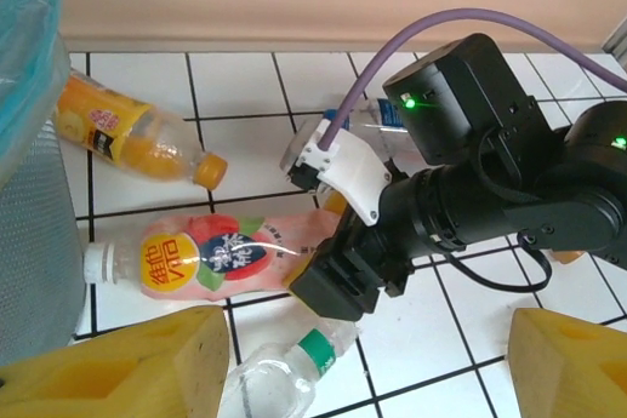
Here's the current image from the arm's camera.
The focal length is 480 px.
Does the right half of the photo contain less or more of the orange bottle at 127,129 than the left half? less
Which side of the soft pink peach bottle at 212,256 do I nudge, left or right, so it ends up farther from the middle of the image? right
